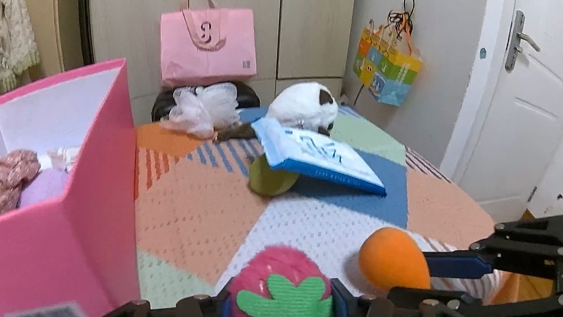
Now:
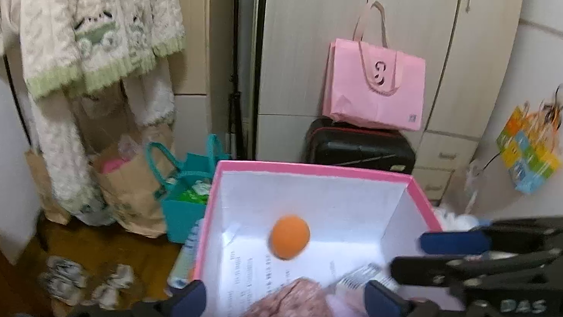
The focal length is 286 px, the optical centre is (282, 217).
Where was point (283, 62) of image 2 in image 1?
[119, 50]
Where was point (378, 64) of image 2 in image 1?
[203, 25]
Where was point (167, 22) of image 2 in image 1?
[21, 42]
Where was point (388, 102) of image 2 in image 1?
[219, 56]
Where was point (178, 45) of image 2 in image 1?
[32, 60]
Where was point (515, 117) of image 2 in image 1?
[364, 38]
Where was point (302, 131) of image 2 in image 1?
[152, 109]
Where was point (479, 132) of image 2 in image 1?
[340, 70]
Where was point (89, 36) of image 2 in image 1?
out of view
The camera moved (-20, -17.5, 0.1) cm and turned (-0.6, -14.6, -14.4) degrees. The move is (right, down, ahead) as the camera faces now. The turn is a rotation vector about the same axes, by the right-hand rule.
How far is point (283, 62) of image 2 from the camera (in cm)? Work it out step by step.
Same point in image 1: (119, 50)
Lens distortion: too large to triangulate
Estimated depth ≈ 82.9 cm
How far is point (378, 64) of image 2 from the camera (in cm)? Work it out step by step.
Same point in image 1: (203, 25)
Lens distortion: too large to triangulate
Estimated depth ≈ 76.5 cm
